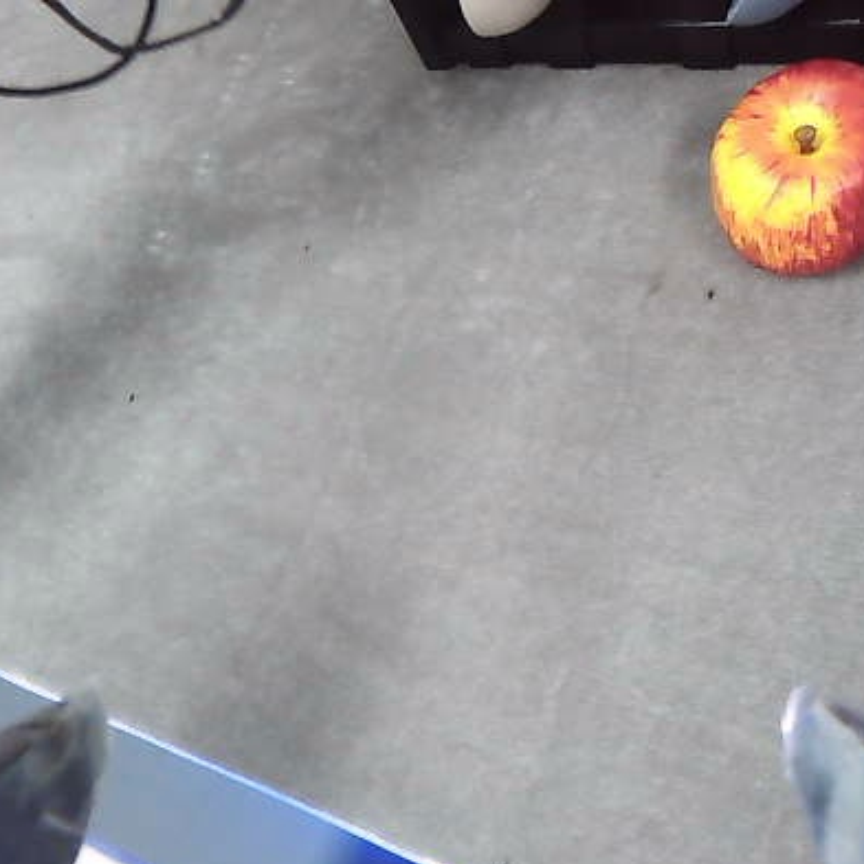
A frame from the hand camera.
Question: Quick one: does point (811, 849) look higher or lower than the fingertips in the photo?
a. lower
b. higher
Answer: a.

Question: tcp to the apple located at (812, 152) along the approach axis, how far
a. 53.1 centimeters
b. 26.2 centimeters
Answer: b.

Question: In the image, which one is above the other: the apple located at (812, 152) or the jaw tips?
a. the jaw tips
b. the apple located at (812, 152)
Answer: b.

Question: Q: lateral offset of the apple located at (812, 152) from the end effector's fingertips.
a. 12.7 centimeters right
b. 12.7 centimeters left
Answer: a.

